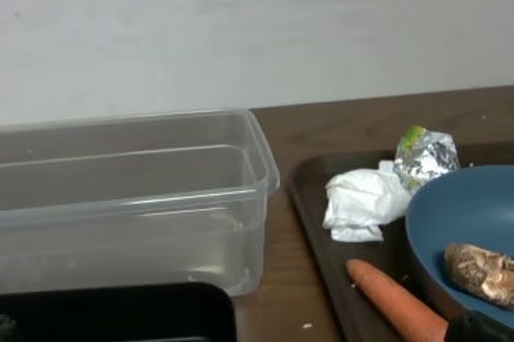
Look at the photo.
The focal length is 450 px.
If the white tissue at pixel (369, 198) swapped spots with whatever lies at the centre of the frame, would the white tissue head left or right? left
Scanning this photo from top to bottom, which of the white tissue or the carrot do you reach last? the carrot
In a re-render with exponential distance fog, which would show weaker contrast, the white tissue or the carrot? the white tissue
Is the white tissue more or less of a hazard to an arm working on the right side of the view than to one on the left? more
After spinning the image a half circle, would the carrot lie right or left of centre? left
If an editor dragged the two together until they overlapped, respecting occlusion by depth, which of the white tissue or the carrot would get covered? the white tissue
